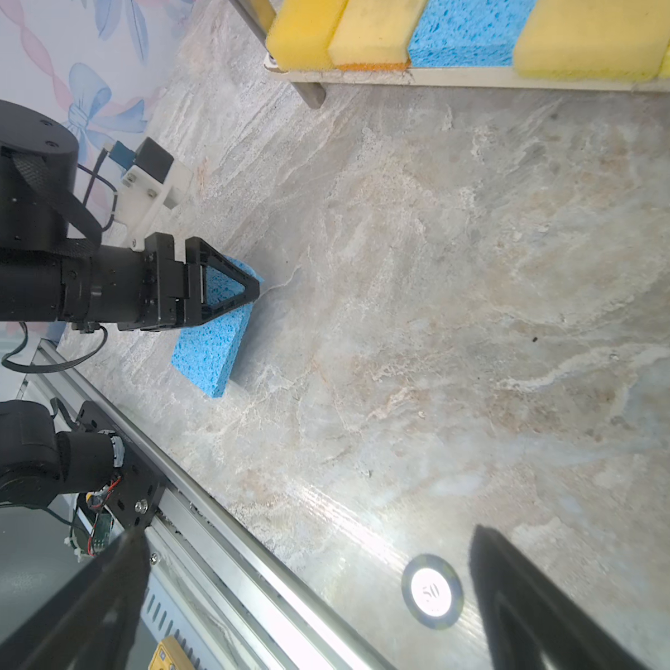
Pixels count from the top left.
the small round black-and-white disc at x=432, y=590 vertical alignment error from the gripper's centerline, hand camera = 167 mm down
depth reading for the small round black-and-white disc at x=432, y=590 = 249 mm
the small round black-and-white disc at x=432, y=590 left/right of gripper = Right
